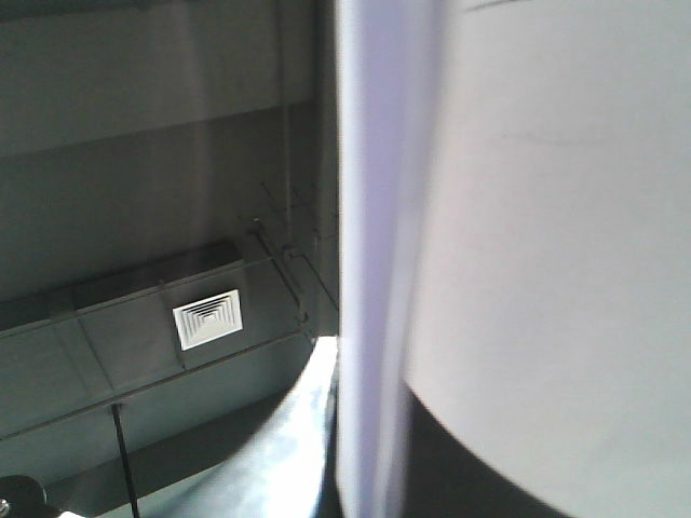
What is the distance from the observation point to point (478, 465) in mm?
70

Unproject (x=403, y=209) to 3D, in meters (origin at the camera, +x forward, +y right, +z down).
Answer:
(0.340, 0.037, -0.021)

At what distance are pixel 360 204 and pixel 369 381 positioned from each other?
3.6 centimetres

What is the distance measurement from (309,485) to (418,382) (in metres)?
0.568

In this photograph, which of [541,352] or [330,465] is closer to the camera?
[330,465]

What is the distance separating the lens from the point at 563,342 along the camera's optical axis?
431 mm

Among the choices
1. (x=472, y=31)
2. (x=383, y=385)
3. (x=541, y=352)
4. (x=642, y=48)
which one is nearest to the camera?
(x=383, y=385)

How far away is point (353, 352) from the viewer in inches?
4.21

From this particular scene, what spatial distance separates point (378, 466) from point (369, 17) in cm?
8.8

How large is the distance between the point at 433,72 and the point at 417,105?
44 mm

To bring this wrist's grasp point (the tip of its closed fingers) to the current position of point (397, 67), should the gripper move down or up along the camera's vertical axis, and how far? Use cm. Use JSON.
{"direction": "up", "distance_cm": 7.9}

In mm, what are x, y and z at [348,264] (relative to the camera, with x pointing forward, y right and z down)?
(73, 1, 3)

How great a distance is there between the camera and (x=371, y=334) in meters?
0.219

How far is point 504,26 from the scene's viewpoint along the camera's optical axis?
333 millimetres

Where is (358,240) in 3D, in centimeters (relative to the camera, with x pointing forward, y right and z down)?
(7.4, 0.2, 0.0)

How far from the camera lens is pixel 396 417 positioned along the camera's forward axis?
0.273 feet

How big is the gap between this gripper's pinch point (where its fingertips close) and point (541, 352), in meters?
0.376

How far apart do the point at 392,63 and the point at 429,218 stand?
1.113 ft

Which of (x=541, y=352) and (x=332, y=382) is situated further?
(x=541, y=352)

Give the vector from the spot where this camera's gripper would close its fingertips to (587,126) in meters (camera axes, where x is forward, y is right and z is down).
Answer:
(0.201, 0.145, -0.100)

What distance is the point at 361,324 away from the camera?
0.270 ft

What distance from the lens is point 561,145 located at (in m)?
0.345

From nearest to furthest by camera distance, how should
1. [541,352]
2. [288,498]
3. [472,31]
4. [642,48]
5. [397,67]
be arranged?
1. [288,498]
2. [397,67]
3. [642,48]
4. [472,31]
5. [541,352]

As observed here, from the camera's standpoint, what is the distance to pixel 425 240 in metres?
0.494

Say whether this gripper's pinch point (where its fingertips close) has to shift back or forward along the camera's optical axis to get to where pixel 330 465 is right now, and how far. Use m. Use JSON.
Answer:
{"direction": "back", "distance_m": 0.046}

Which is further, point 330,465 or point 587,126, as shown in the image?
point 587,126

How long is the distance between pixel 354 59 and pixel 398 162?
1.90 inches
